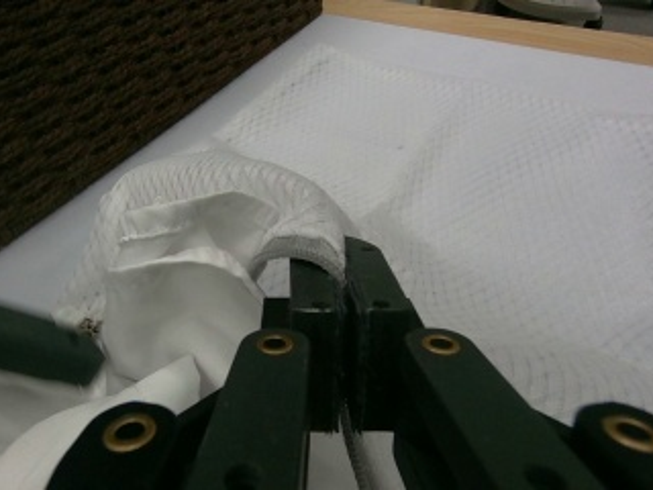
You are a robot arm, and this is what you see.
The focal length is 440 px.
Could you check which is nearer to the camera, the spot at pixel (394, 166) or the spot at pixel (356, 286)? The spot at pixel (356, 286)
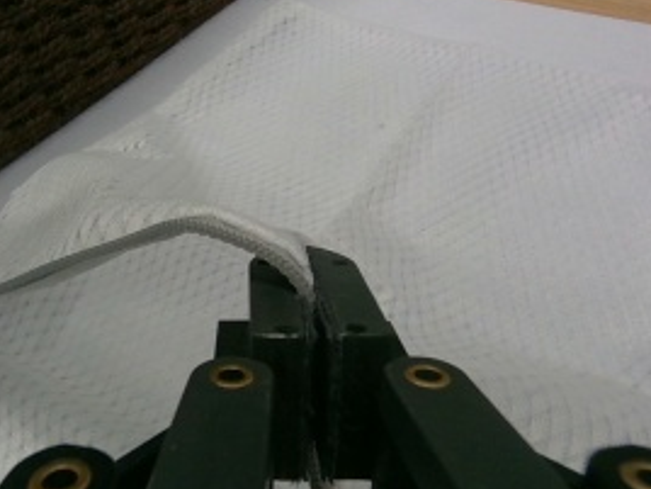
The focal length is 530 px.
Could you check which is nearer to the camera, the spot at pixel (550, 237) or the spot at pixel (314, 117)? The spot at pixel (550, 237)
